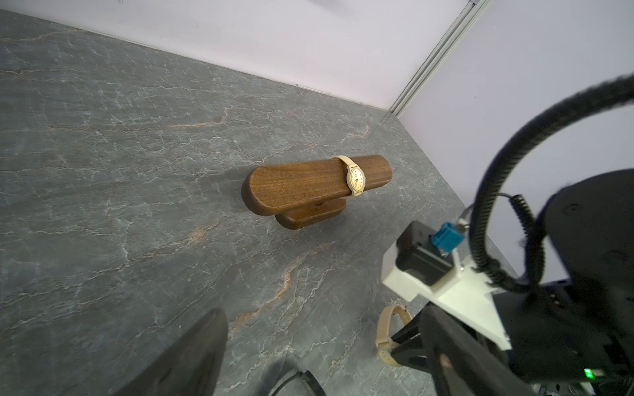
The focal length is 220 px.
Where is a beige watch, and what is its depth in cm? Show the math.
Location: (355, 178)
Endpoints: (343, 155), (362, 192)
Apparent size = √((362 − 343)² + (192 − 155)²) = 42 px
Physical size ≈ 5.4 cm
Distance from the camera = focal length × physical size / apparent size = 220 × 5.4 / 42 = 28.3 cm
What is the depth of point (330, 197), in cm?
27.8
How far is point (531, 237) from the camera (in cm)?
14.8
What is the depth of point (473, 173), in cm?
65.6
